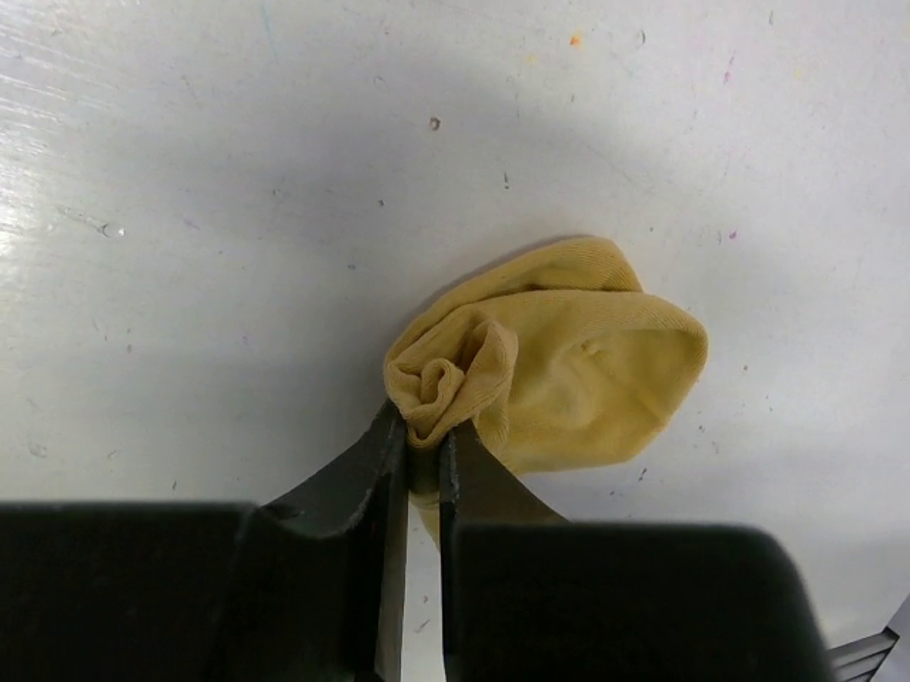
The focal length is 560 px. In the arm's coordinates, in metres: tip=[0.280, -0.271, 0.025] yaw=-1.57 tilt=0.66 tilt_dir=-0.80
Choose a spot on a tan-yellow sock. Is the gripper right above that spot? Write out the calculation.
Tan-yellow sock: pixel (597, 363)
Spot straight below the gripper: (405, 383)
Offset right in the image ≈ 0.060 m
Offset up in the image ≈ -0.001 m
Image right, in the arm's axes = (cos(yaw), sin(yaw)) = (cos(-1.57), sin(-1.57)) = (0.001, -1.000)
Image up, in the arm's axes = (-sin(yaw), cos(yaw)) = (1.000, 0.001)
Move = offset right × image right + offset up × image up = 0.060 × (0.001, -1.000) + (-0.001) × (1.000, 0.001) = (-0.001, -0.060) m
New position = tip + move = (0.280, -0.271) + (-0.001, -0.060) = (0.279, -0.331) m
Distance to move = √((-0.001)² + (-0.060)²) = 0.060 m
Lined up (within 0.02 m)? 0.060 ≥ 0.02, so no
